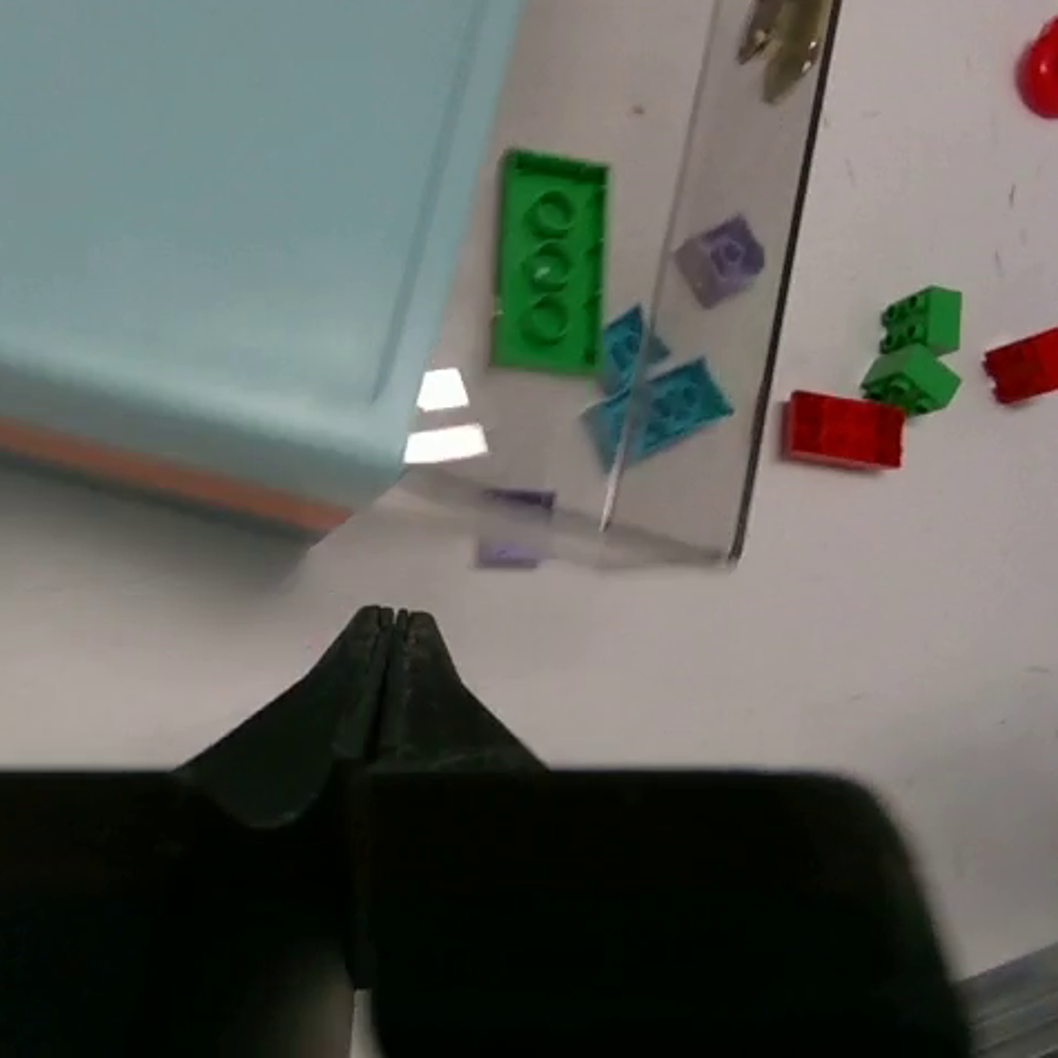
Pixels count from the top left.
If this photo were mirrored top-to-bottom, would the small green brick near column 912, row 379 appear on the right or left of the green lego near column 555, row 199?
right

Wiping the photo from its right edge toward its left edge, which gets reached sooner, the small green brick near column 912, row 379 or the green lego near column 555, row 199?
the small green brick

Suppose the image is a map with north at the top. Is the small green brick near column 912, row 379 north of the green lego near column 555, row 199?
no

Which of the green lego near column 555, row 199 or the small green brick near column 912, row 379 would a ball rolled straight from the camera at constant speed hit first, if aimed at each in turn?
the green lego

